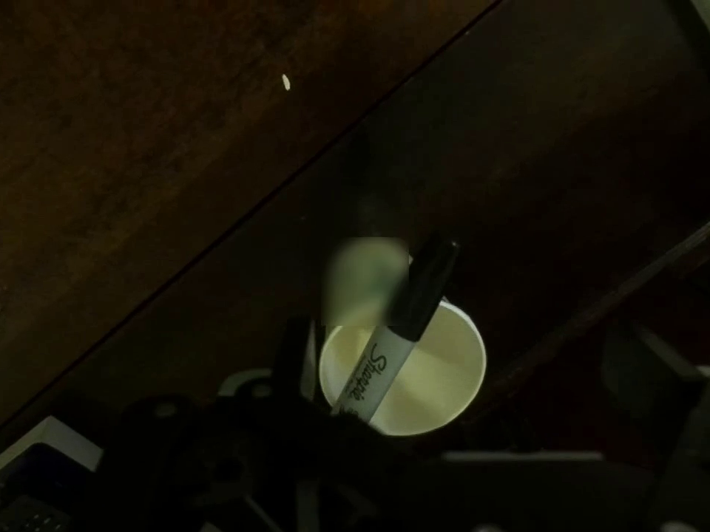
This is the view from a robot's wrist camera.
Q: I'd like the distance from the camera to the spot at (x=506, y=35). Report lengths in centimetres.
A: 32.3 centimetres
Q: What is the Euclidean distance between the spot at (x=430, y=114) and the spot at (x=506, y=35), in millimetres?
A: 63 millimetres
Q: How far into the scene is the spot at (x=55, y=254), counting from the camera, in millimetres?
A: 355 millimetres
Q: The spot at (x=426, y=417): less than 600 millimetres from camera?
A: Yep
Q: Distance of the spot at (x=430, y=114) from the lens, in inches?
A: 13.3 inches
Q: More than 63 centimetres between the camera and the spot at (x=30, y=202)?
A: Nope
